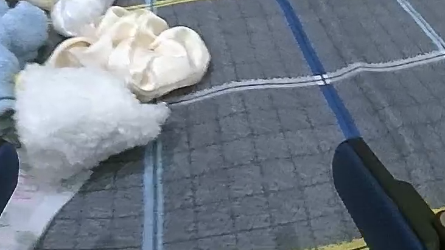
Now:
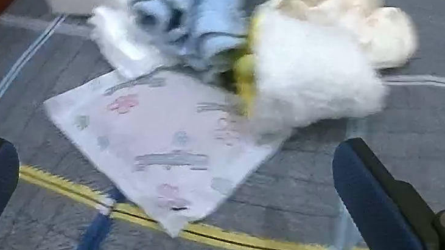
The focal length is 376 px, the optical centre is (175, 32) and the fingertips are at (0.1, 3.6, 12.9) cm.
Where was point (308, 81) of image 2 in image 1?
[66, 126]
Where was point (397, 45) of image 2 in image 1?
[185, 63]
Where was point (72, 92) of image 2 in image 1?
out of view
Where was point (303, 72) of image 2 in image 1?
[59, 119]
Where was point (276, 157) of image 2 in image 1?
[75, 201]
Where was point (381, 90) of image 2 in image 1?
[152, 114]
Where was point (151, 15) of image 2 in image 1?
out of view
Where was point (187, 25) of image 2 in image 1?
out of view
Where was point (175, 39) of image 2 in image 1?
out of view
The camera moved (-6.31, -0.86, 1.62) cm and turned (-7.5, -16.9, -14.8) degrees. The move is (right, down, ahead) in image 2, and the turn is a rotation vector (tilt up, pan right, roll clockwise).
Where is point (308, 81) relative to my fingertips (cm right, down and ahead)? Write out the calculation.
Match in image 1: (66, 126)
Lens distortion: too large to triangulate
Estimated depth ~ 15.0 cm
Right of the camera ~ 5.6 cm
Down from the camera ~ 2.1 cm
From the fingertips = (right, down, depth) - fingertips = (5.6, 2.1, 15.0) - (0.1, 3.6, 12.9) = (5.5, -1.5, 2.1) cm
Between the fingers? no
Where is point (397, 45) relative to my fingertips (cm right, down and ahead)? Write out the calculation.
Match in image 1: (185, 63)
Lens distortion: too large to triangulate
Estimated depth ~ 18.7 cm
Right of the camera ~ 12.6 cm
Down from the camera ~ 0.7 cm
From the fingertips = (right, down, depth) - fingertips = (12.6, 0.7, 18.7) - (0.1, 3.6, 12.9) = (12.5, -2.9, 5.8) cm
Between the fingers? no
